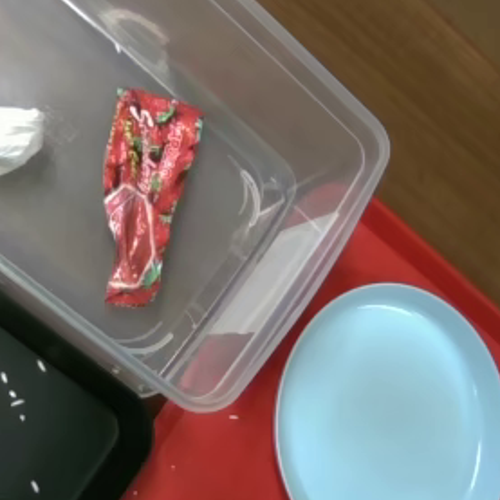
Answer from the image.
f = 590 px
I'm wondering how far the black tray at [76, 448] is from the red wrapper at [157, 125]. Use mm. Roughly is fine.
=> I'd say 196 millimetres.
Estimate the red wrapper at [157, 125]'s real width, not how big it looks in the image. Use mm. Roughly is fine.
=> Just about 41 millimetres.
